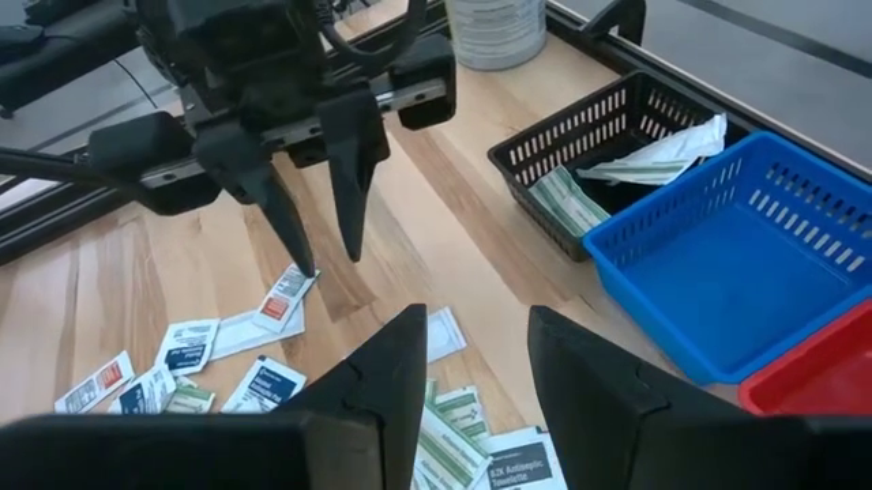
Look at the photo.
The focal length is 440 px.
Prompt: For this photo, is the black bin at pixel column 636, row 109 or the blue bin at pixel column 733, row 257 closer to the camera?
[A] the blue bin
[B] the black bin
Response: [A] the blue bin

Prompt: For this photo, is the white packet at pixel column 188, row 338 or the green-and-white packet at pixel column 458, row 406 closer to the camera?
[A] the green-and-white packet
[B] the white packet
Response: [A] the green-and-white packet

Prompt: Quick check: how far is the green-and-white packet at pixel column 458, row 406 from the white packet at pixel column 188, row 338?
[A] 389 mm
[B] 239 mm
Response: [B] 239 mm

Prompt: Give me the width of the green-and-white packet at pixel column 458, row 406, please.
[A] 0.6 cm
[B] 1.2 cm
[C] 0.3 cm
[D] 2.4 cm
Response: [D] 2.4 cm

